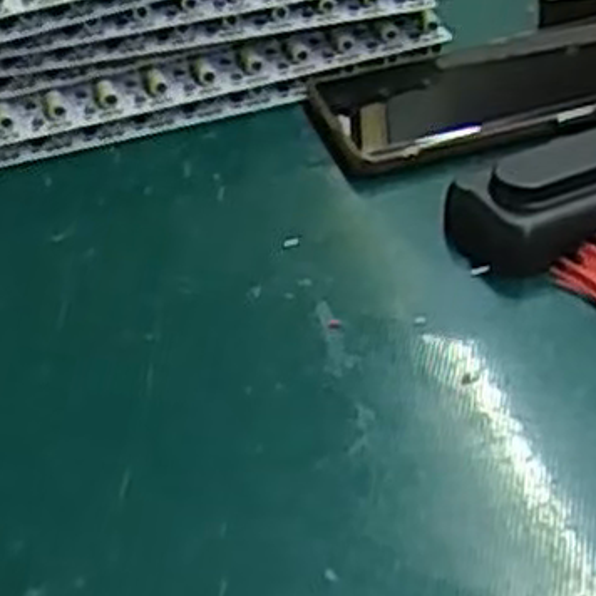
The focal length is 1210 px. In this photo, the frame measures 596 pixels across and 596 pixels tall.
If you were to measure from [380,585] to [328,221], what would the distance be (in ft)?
0.56

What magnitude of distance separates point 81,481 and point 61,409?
1.27 inches

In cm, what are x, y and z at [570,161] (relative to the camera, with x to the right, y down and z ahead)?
(10.3, -5.1, 45.0)

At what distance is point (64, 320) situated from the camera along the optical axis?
445 mm

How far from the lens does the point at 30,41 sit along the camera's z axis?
533 mm

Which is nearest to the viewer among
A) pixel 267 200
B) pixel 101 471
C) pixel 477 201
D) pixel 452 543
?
pixel 452 543

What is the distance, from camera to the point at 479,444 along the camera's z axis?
1.248 ft

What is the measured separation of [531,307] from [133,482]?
153 millimetres

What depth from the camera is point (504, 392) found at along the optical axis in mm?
395

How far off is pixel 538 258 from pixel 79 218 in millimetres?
186

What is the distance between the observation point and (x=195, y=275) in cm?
46.1

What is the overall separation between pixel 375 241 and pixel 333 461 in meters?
0.11

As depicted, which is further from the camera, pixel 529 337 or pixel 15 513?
pixel 529 337

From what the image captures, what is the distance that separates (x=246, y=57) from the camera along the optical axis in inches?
21.99

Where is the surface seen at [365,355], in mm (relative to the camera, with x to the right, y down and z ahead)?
(23, 20, 416)

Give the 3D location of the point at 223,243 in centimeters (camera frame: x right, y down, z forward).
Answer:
(-2.9, -2.1, 47.5)

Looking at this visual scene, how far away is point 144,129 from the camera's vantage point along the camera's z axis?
0.55 meters

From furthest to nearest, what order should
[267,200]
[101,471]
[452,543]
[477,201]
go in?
[267,200] > [477,201] > [101,471] > [452,543]

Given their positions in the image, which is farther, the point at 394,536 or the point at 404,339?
the point at 404,339

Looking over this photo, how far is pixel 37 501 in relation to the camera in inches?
14.97

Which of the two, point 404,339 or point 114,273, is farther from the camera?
point 114,273

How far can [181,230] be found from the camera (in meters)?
0.49

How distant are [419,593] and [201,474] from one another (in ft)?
0.27
